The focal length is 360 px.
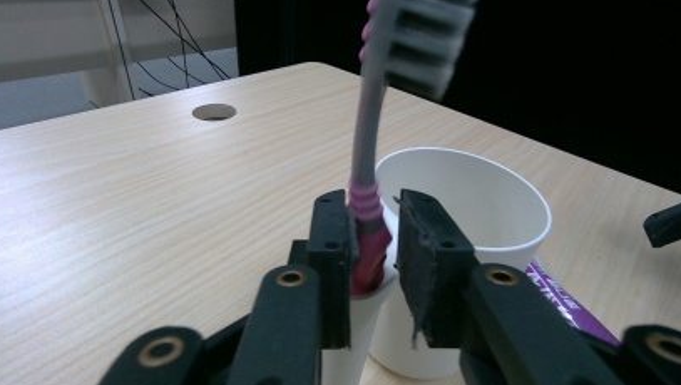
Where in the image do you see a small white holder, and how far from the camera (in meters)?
(363, 327), 0.109 meters

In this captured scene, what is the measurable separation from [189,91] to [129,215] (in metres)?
0.251

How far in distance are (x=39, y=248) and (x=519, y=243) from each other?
0.287 m

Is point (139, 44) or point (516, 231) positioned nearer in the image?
point (516, 231)

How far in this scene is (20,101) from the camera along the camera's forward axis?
1852 millimetres

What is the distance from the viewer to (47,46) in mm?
1251

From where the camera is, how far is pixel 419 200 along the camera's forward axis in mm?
99

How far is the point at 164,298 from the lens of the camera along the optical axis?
213 millimetres

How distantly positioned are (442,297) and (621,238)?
31.2cm

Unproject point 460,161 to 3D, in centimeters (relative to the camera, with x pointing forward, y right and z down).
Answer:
(18.4, 6.1, -1.6)

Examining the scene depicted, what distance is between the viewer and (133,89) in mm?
1525

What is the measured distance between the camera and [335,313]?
78 mm

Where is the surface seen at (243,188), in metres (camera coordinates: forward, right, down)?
(0.308, -0.082, -0.004)

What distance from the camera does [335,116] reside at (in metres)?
0.448

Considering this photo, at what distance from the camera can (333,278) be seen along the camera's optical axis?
0.248 feet

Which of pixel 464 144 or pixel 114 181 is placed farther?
pixel 464 144

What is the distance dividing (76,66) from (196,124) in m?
1.306

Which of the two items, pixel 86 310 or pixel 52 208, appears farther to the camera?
pixel 52 208
